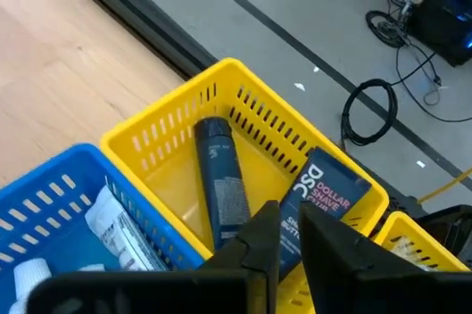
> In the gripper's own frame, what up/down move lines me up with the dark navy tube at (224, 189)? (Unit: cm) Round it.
Down by 3 cm
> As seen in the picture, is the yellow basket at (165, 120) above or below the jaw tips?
Above
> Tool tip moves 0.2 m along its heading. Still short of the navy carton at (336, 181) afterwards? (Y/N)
N
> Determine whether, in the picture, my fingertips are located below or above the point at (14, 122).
Below
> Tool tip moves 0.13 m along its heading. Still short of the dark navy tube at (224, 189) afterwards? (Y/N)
N
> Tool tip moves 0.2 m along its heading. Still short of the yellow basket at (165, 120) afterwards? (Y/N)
N
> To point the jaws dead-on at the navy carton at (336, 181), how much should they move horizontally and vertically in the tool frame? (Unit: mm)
Right by 41 mm and down by 24 mm
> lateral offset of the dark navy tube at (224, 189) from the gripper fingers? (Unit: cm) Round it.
Left by 3 cm
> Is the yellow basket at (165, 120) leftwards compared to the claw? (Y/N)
Y
